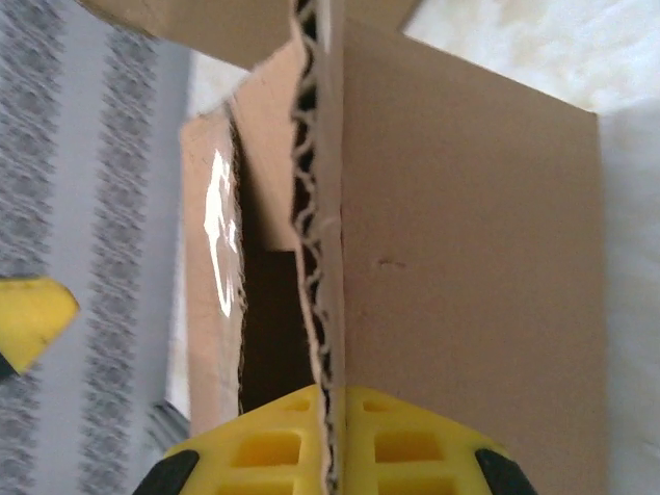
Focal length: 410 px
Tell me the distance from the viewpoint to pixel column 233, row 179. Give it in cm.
16.5 cm or so.
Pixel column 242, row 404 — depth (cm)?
That's 17.1 cm.
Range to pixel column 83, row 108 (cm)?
Around 62.6 cm.
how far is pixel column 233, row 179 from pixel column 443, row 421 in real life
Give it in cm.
About 12.4 cm apart.
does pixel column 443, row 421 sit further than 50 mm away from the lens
yes
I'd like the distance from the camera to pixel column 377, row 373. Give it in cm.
Approximately 10.8 cm.
